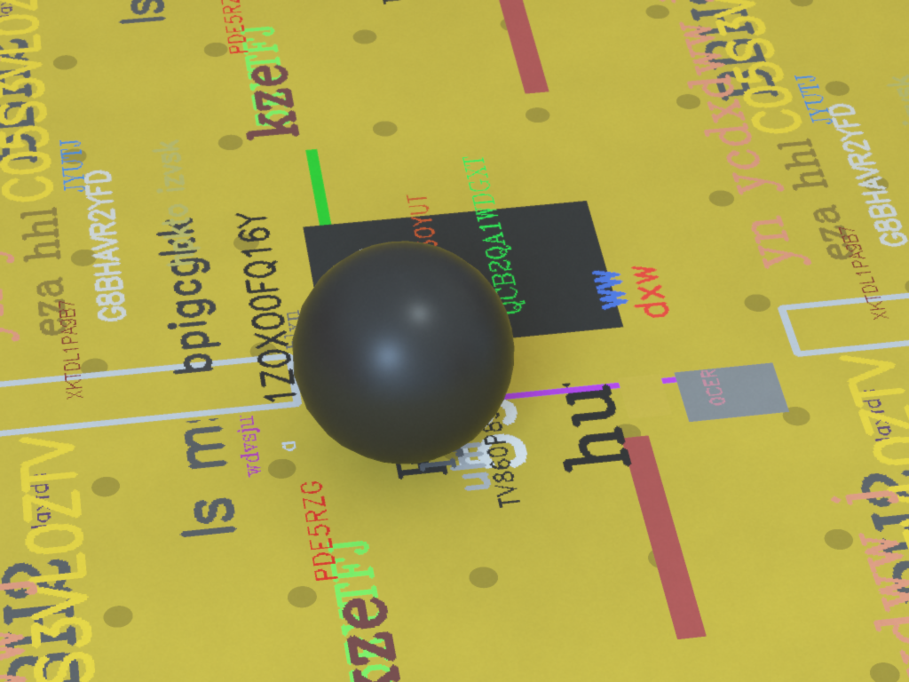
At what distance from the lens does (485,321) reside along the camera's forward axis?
565 millimetres

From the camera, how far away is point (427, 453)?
1.869ft

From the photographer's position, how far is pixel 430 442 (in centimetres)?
56.6

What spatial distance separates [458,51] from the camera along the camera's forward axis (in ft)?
2.248

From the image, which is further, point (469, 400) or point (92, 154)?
point (92, 154)

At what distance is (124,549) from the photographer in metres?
0.568

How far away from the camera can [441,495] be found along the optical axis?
58.0 cm

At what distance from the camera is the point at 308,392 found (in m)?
0.569

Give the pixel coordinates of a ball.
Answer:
[403,352]

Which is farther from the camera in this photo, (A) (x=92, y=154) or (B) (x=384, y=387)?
(A) (x=92, y=154)

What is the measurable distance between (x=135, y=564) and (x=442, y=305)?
76mm

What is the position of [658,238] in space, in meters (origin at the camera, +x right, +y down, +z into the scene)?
(0.043, -0.022, 0.637)

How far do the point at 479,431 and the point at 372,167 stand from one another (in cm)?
10.0

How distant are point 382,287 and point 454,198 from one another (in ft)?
0.292

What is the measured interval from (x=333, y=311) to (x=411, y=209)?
8.5 cm

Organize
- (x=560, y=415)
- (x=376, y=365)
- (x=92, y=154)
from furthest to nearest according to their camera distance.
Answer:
1. (x=92, y=154)
2. (x=560, y=415)
3. (x=376, y=365)

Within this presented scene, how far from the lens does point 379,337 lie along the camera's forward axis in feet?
1.828

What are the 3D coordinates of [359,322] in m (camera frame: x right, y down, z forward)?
(-0.018, -0.003, 0.559)
